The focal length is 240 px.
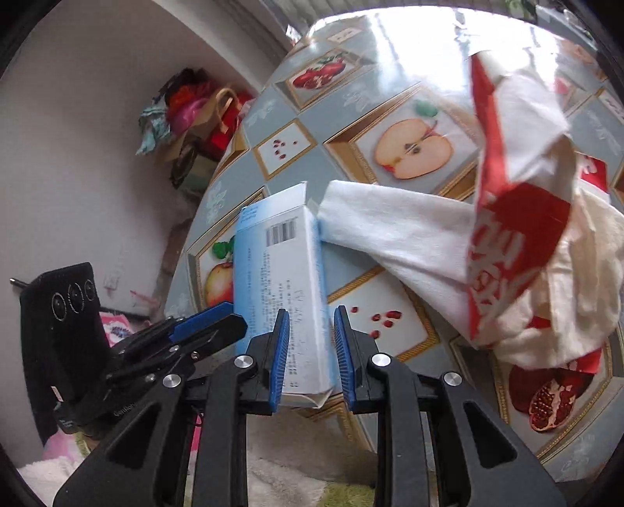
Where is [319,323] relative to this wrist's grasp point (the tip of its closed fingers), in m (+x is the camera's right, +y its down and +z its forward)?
(0.006, 0.006, 0.024)

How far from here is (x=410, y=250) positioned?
5.92 inches

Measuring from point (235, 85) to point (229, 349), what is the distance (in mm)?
1197

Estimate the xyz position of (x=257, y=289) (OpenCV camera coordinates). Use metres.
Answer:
(-0.039, 0.024, 0.179)

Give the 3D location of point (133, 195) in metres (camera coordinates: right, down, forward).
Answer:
(-1.027, -0.363, 1.093)

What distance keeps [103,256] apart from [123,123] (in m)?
0.758

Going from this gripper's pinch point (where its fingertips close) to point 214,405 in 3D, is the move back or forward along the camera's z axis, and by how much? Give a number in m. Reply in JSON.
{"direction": "back", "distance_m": 0.072}

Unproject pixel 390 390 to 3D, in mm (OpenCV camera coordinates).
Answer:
(24, 40, 62)

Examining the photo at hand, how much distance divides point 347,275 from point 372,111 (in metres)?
0.165

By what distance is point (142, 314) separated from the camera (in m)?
1.247

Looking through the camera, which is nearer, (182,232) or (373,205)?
(373,205)

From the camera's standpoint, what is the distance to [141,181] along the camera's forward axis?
3.638 feet

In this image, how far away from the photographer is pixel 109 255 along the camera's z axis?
1031 millimetres

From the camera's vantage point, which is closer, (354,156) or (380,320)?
(380,320)

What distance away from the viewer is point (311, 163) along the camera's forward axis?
0.222m

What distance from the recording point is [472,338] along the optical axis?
0.113m

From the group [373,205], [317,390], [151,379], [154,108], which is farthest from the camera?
[154,108]

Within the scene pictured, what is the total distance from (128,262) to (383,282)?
1.505 m

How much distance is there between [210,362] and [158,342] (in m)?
0.060

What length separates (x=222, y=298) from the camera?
0.230m

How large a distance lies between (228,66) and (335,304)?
1.169 meters

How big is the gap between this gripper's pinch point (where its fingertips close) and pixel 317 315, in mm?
26

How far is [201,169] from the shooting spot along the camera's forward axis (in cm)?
106.9

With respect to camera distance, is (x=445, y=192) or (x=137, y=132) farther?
(x=137, y=132)

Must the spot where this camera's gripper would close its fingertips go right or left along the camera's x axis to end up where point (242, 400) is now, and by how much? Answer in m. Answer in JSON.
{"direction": "left", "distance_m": 0.022}

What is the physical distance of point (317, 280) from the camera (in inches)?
6.48

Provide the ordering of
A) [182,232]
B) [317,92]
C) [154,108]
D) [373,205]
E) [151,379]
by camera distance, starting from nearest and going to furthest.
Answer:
[151,379] → [373,205] → [317,92] → [154,108] → [182,232]
